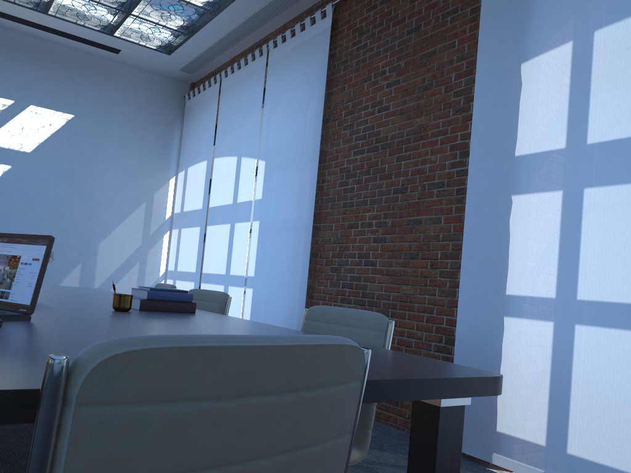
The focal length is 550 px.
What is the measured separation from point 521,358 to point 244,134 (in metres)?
4.47

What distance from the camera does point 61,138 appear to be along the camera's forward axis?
7.48 m

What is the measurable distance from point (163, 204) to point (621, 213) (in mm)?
6730

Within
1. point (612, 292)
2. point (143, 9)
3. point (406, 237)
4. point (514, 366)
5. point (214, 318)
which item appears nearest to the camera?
point (214, 318)

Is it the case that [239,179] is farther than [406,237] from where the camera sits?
Yes

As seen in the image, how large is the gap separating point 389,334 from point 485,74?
2339 millimetres

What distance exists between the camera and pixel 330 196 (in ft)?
16.8

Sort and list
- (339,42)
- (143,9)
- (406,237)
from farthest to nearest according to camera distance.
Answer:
(143,9), (339,42), (406,237)

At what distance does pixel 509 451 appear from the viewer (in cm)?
324

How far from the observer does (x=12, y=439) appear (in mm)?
3059

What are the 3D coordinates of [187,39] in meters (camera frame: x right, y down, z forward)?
(-1.64, -2.79, 6.95)

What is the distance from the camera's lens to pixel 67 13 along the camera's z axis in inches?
259

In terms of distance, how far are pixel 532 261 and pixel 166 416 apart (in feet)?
9.80

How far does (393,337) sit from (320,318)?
191 centimetres

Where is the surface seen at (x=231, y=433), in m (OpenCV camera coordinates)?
(-0.11, 0.23, 0.72)

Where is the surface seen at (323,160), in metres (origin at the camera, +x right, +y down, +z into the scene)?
(0.07, -0.95, 5.30)

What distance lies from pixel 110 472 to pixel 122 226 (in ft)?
25.6

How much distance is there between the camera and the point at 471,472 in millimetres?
3222

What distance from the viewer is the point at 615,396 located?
9.12 feet

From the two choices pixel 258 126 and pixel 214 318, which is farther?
pixel 258 126

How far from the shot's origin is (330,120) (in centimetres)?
527

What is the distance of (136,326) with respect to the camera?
1889 millimetres

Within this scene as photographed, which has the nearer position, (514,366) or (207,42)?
(514,366)
